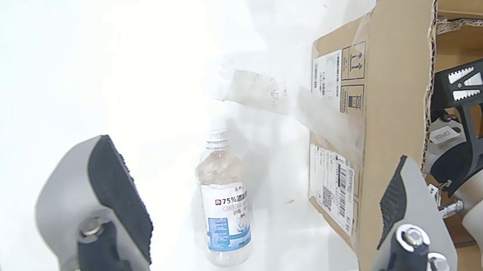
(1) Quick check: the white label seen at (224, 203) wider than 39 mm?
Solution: Yes.
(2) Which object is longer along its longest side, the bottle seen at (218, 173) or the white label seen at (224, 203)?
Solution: bottle
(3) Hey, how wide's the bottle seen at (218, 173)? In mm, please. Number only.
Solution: 56
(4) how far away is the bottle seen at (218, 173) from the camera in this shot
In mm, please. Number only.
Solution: 351
